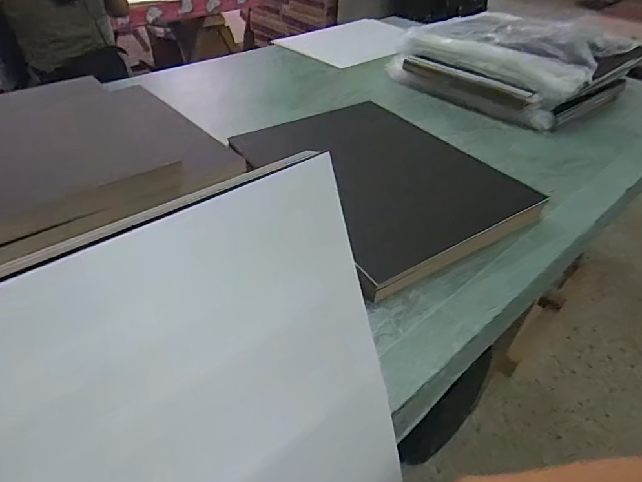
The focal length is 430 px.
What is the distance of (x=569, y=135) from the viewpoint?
1.069 meters

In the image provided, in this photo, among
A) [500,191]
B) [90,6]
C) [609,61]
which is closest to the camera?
[500,191]

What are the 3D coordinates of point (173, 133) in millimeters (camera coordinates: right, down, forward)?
(-255, -186, 752)

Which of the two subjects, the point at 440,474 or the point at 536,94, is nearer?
the point at 536,94

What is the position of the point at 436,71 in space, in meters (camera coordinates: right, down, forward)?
(0.330, -0.485, 1.227)

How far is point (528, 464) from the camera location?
1361mm

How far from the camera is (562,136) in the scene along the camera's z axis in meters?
1.092

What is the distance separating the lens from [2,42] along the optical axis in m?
1.487

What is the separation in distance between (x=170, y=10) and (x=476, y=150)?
1.913 meters

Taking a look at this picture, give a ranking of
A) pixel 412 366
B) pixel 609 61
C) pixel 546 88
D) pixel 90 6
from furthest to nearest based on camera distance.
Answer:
1. pixel 90 6
2. pixel 609 61
3. pixel 546 88
4. pixel 412 366

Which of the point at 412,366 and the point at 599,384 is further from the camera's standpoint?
the point at 599,384

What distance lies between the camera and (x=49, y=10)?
1.445 metres

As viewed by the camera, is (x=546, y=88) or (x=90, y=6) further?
(x=90, y=6)

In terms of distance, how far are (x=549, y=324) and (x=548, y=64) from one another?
0.987 metres

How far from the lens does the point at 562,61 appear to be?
3.294 feet

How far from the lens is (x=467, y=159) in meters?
0.925

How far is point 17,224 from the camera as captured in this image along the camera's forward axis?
54.1cm

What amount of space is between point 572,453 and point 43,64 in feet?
7.230

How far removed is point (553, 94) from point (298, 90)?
780mm

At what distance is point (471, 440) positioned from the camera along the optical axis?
1.446m

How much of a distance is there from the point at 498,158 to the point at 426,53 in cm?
42.9

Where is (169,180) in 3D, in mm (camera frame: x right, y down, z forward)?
(-197, -79, 565)

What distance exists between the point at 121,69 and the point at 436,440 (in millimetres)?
1706
